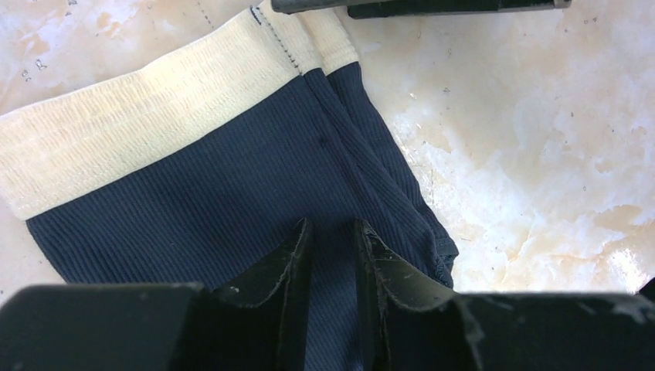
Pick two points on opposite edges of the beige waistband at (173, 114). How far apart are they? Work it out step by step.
Physical span ≈ 3.6 cm
Edge pixels: (151, 62), (187, 145)
Apparent span = √((187 - 151)² + (145 - 62)²) = 90 px
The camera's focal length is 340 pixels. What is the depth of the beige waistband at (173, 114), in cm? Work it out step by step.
Depth = focal length · physical span / apparent span = 340 · 3.6 / 90 = 13.6 cm
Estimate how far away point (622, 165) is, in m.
0.180
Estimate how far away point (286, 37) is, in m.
0.137
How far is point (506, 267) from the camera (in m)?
0.173
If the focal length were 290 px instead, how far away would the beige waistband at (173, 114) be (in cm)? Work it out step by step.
Depth = focal length · physical span / apparent span = 290 · 3.6 / 90 = 11.6 cm
